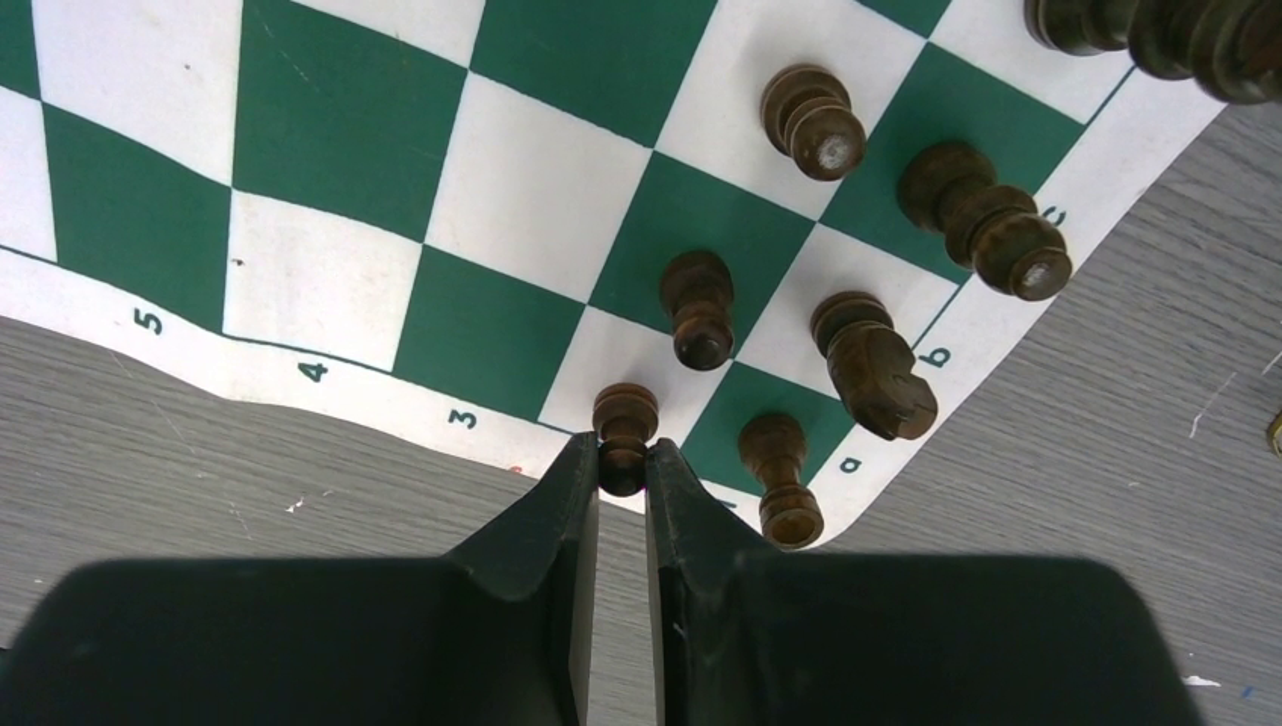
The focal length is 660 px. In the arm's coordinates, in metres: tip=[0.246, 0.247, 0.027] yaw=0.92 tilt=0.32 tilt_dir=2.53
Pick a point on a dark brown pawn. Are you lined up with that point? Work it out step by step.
Dark brown pawn: pixel (625, 409)
Where the gripper would land: (619, 450)
Offset right in the image ≈ 0.001 m
Offset up in the image ≈ 0.005 m
Image right, in the arm's axes = (cos(yaw), sin(yaw)) = (cos(0.92), sin(0.92)) = (0.606, 0.796)
Image up, in the arm's axes = (-sin(yaw), cos(yaw)) = (-0.796, 0.606)
Move = offset right × image right + offset up × image up = 0.001 × (0.606, 0.796) + 0.005 × (-0.796, 0.606) = (-0.003, 0.004) m
Goal = tip + move = (0.246, 0.247) + (-0.003, 0.004) = (0.243, 0.251) m
Length of the move = √((-0.003)² + 0.004²) = 0.005 m
Lined up (within 0.02 m)? 0.005 < 0.02, so yes
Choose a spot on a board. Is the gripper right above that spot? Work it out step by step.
Board: pixel (354, 200)
Where the gripper would land: (619, 450)
Offset right in the image ≈ -0.053 m
Offset up in the image ≈ 0.054 m
Image right, in the arm's axes = (cos(yaw), sin(yaw)) = (cos(0.92), sin(0.92)) = (0.606, 0.796)
Image up, in the arm's axes = (-sin(yaw), cos(yaw)) = (-0.796, 0.606)
Move = offset right × image right + offset up × image up = -0.053 × (0.606, 0.796) + 0.054 × (-0.796, 0.606) = (-0.075, -0.009) m
Goal = tip + move = (0.246, 0.247) + (-0.075, -0.009) = (0.171, 0.238) m
Length of the move = √((-0.075)² + (-0.009)²) = 0.076 m
Lined up (within 0.02 m)? 0.076 ≥ 0.02, so no
